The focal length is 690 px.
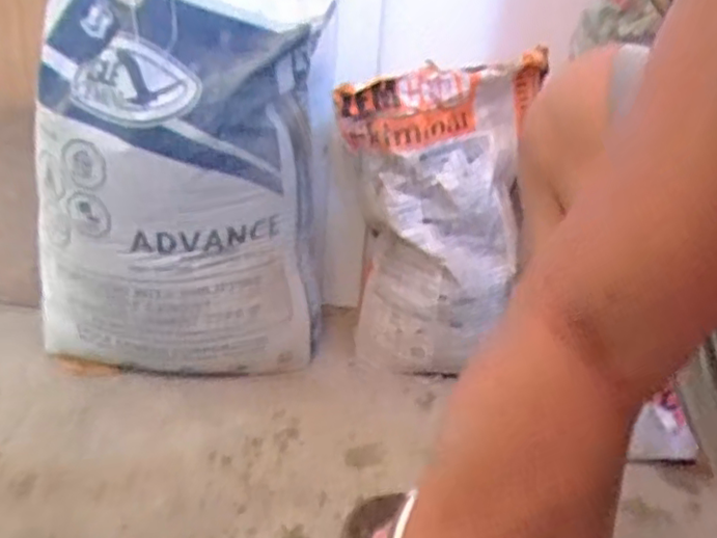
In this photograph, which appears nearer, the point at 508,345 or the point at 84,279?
the point at 508,345

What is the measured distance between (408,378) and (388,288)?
147mm

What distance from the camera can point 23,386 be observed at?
3.042 ft

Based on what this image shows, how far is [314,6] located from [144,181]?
2.212 feet

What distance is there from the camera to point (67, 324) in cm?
92.7

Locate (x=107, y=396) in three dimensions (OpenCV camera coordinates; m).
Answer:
(-0.318, 0.161, 0.895)

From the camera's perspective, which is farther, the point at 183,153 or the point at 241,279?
the point at 241,279

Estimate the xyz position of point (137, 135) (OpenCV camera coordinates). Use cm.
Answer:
(-23.8, -14.4, 75.9)

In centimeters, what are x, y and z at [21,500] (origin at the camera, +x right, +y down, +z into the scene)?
(-35.6, 24.4, 75.1)

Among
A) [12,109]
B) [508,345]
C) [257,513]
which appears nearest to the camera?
[508,345]

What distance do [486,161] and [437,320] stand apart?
0.721 ft

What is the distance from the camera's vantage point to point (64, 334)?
942 mm

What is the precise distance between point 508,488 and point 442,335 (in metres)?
0.58

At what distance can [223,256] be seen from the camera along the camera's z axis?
85.1 cm

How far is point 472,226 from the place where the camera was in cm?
85.8

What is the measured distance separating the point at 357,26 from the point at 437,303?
544 millimetres

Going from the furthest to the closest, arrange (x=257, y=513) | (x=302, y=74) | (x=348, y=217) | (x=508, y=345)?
(x=348, y=217)
(x=302, y=74)
(x=257, y=513)
(x=508, y=345)

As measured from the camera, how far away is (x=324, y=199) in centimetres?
93.4

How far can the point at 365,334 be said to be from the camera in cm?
98.1

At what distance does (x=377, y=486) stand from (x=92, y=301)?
416 millimetres

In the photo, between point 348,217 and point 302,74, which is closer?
point 302,74

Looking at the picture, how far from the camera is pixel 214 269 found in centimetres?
85.5

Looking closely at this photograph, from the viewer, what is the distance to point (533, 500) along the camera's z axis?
1.178 feet
